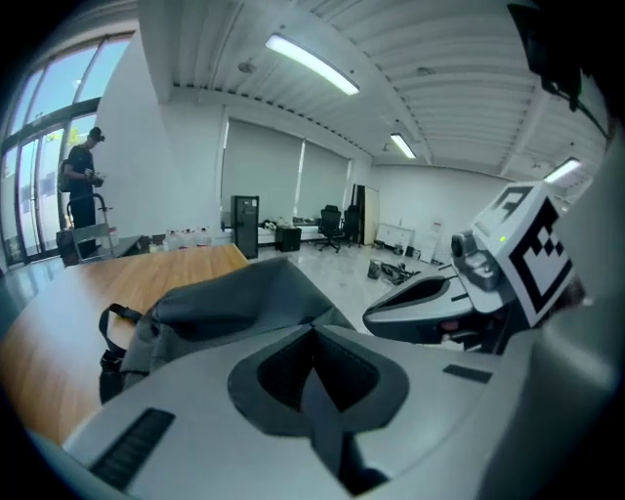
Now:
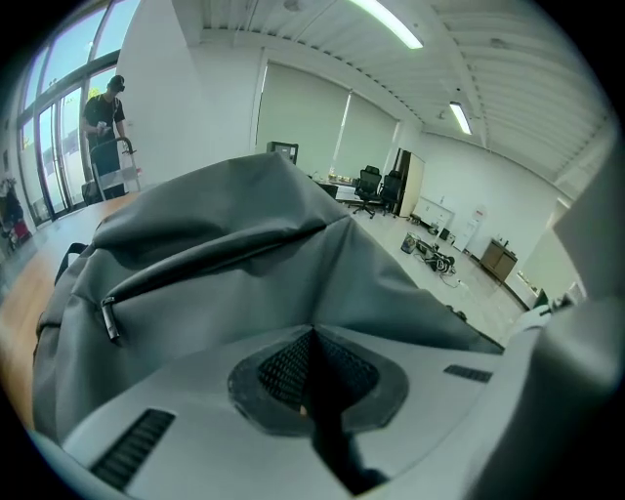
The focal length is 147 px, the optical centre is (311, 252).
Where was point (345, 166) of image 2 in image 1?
[306, 208]
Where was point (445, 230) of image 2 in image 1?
[410, 248]
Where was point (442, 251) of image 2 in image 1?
[409, 268]
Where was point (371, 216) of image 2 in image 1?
[337, 250]
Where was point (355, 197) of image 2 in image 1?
[320, 235]
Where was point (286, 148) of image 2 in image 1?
[248, 201]
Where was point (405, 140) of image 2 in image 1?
[358, 175]
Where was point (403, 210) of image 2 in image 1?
[367, 238]
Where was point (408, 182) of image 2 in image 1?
[366, 212]
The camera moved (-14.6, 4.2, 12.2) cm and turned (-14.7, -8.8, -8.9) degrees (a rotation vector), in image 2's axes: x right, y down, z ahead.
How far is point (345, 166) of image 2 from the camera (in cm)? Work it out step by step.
Match in image 1: (306, 208)
Lens distortion: too large to triangulate
Depth by eye ≈ 329.1 cm
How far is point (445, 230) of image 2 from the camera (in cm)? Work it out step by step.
Match in image 1: (410, 248)
Lens distortion: too large to triangulate
Depth by eye ≈ 327.8 cm
